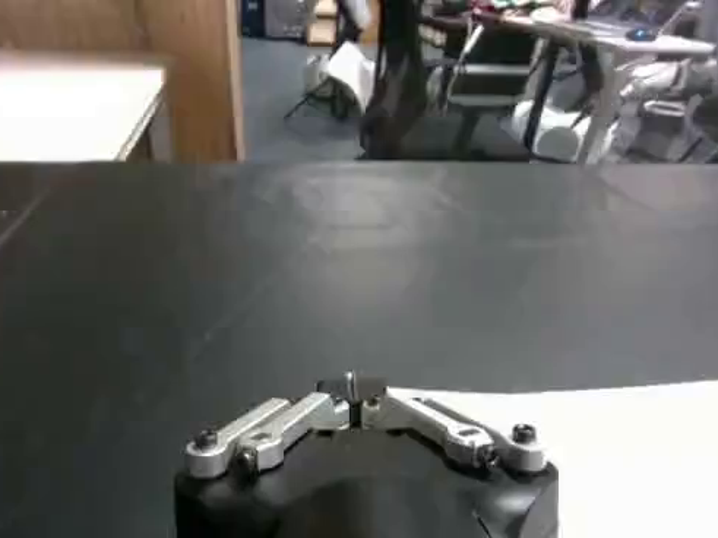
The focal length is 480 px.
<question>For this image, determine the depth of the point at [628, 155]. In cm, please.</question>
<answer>338.1 cm</answer>
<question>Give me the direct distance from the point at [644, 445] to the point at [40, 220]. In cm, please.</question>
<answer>43.2 cm</answer>
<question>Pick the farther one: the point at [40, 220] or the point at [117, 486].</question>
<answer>the point at [40, 220]</answer>
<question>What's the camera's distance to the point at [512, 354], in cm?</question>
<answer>29.2 cm</answer>
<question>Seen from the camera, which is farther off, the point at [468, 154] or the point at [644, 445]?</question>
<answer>the point at [468, 154]</answer>
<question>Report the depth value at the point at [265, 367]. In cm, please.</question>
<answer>26.4 cm</answer>
